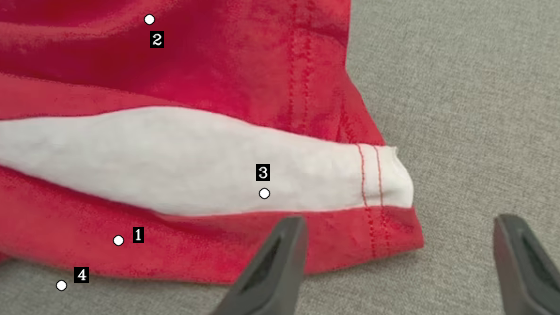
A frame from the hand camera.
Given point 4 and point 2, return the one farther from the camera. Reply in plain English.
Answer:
I'd go with point 4.
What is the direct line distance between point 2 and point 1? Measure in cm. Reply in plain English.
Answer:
About 7.1 cm apart.
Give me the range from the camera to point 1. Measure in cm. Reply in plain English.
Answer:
Roughly 16.7 cm.
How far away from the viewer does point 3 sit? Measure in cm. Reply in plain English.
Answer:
It's 15.1 cm away.
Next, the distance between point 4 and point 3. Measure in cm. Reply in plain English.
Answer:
Looks like 8.4 cm.
